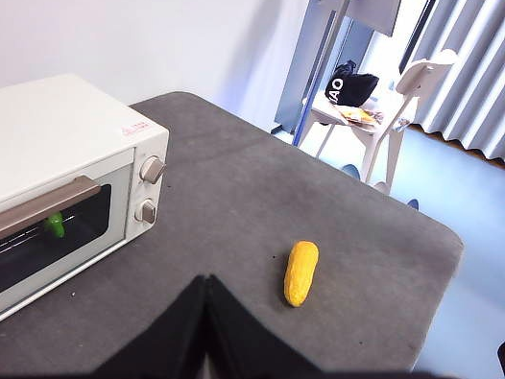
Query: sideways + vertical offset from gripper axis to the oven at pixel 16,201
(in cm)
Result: Move the gripper 18.9 centimetres to the left and 8.2 centimetres down.
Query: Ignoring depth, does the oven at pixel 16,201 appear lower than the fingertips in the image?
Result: No.
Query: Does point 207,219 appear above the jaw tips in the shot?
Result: Yes.
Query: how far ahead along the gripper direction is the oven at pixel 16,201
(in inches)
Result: Approximately 11.9 inches.
